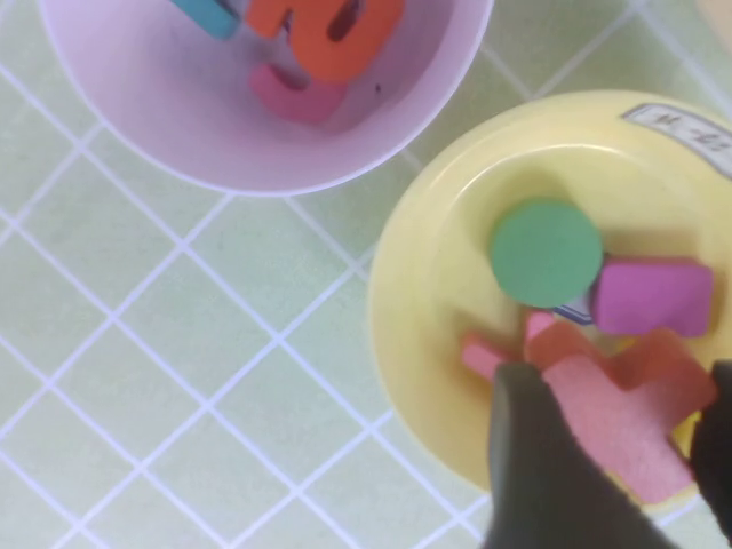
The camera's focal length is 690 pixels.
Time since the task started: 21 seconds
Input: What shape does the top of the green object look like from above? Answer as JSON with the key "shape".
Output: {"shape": "circle"}
Input: Guess how far the bowl at pixel x=424, y=287 is from the lens. Answer in cm. Leave out the unit.
Output: 23.0
Input: Need the closer of the point at x=558, y=488 and the point at x=343, y=312 to the camera.
Output: point at x=558, y=488
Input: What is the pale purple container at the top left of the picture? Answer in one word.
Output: Bowl
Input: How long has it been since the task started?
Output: It has been 21 seconds since the task started.
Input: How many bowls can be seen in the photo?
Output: There are two bowls.
